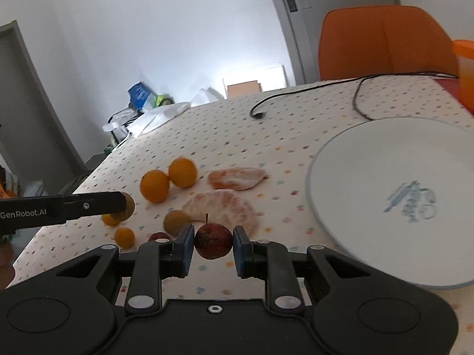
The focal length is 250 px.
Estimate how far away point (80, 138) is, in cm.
257.3
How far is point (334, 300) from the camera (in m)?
0.05
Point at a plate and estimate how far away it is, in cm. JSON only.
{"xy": [391, 187], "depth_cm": 19.3}
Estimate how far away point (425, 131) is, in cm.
19.7
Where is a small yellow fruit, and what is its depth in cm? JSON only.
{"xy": [183, 170], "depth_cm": 30.9}
